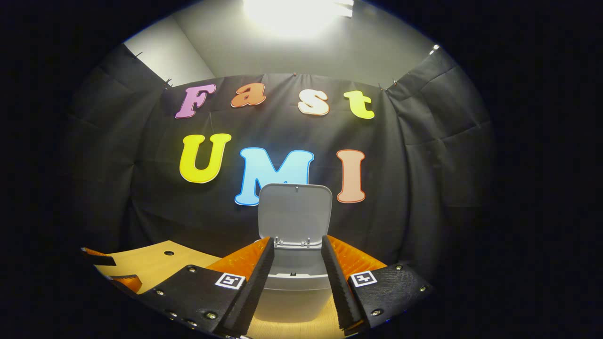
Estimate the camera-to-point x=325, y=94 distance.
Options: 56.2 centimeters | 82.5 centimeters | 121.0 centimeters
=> 82.5 centimeters
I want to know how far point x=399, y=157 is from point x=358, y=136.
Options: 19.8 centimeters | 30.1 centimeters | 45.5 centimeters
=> 30.1 centimeters
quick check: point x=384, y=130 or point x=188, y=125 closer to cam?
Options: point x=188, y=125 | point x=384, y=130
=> point x=188, y=125
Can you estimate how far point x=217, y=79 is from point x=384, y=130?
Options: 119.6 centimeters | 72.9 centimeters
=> 119.6 centimeters
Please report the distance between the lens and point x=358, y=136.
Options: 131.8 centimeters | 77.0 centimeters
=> 77.0 centimeters
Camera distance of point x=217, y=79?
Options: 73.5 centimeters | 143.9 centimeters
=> 73.5 centimeters
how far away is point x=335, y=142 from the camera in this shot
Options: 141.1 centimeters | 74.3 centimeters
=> 74.3 centimeters
